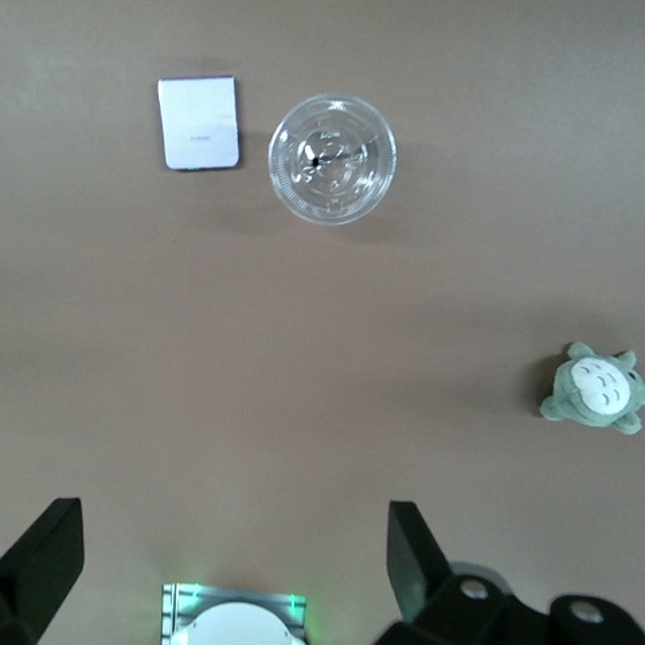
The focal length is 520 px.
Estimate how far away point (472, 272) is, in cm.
56.9
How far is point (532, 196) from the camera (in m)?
0.543
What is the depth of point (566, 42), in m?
0.500
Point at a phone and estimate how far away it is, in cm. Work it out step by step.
Position in the image: (200, 121)
Endpoints: (196, 78), (202, 169)
Size in the image = √((202 − 196)² + (169 − 78)²) = 91 px
Real size ≈ 8.8 cm
Depth = focal length × real size / size in the image = 520 × 8.8 / 91 = 50.3 cm
